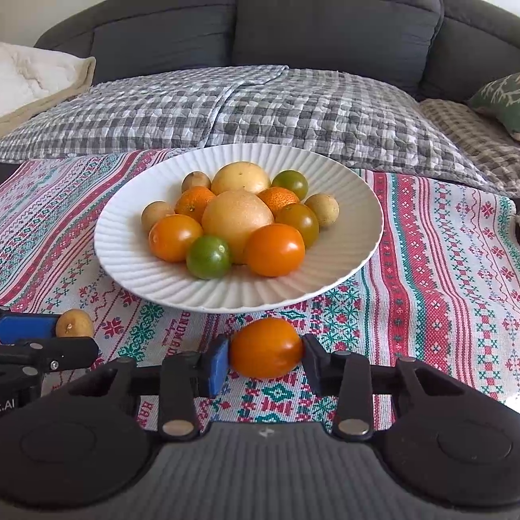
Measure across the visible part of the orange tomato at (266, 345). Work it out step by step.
Physical size ≈ 3.1 cm
Edge pixels: (266, 318), (266, 378)
Size in the image = 378 − 318 = 60 px
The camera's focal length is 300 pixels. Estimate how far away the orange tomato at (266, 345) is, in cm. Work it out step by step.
Distance from the camera = focal length × physical size / size in the image = 300 × 3.1 / 60 = 15.5 cm
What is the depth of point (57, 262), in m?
0.21
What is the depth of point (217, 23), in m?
0.67
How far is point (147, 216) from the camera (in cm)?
20.0
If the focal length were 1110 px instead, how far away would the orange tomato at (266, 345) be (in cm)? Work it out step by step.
Distance from the camera = focal length × physical size / size in the image = 1110 × 3.1 / 60 = 57.4 cm
